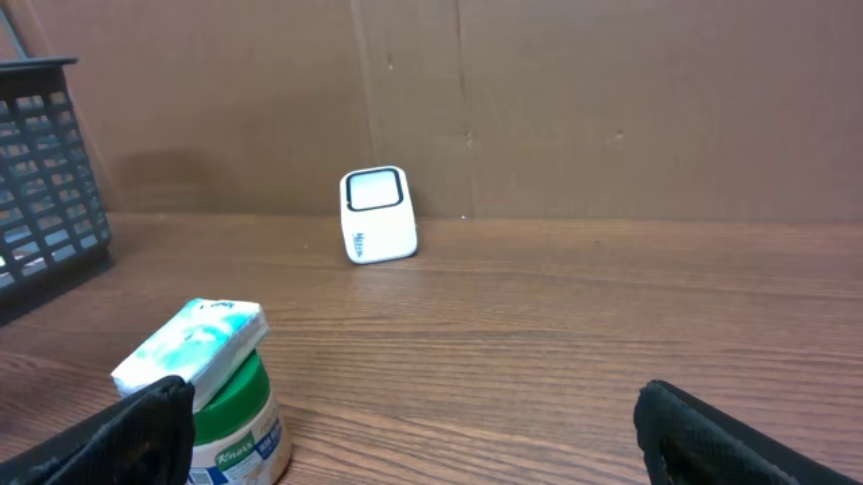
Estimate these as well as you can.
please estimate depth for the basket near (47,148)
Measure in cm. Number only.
53.0

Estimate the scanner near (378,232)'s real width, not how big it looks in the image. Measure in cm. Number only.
9.1

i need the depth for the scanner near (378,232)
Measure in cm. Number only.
53.6

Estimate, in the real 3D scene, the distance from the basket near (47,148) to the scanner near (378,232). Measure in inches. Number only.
16.4

